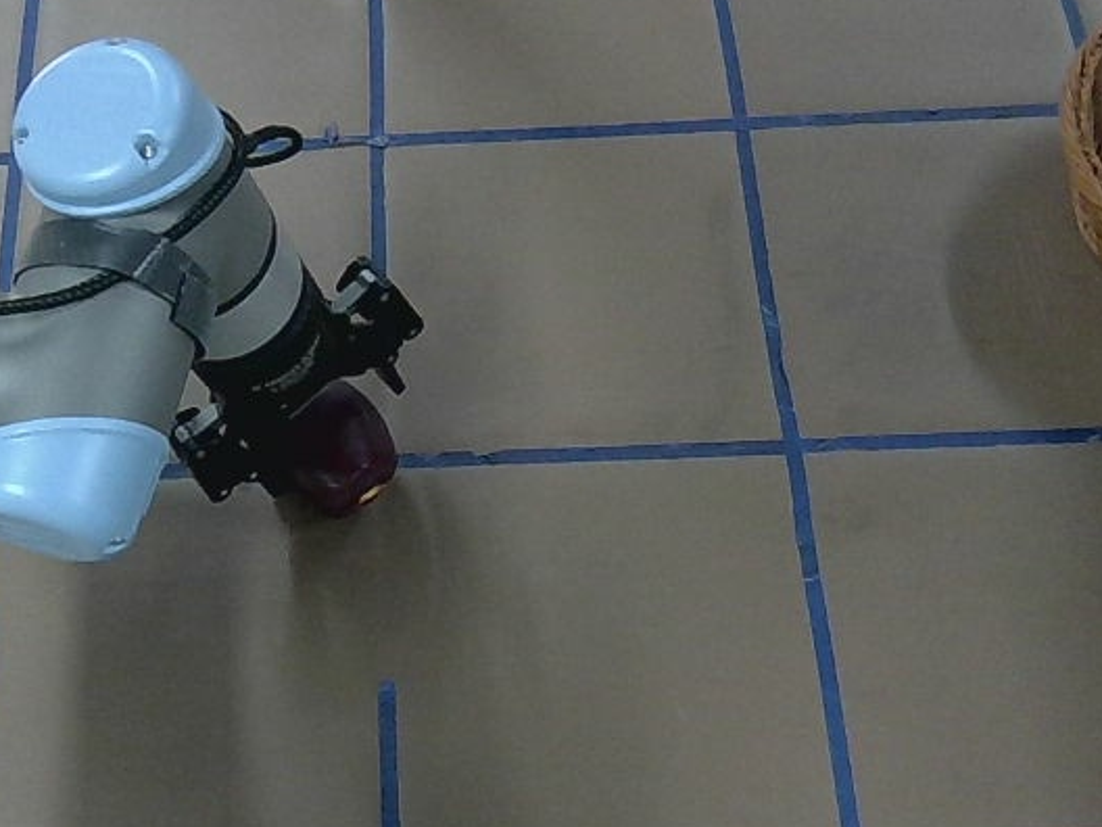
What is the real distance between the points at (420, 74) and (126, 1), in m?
0.22
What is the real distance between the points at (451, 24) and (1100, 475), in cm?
51.4
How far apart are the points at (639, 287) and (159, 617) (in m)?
0.36
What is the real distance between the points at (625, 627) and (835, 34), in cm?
45.6
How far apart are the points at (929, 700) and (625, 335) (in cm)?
27.9
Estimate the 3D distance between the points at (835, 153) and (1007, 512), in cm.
26.4
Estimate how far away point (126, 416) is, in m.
0.54
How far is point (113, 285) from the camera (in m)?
0.55
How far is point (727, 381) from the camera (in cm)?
89.7
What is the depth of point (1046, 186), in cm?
93.8
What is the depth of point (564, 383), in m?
0.90
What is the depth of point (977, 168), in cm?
94.7
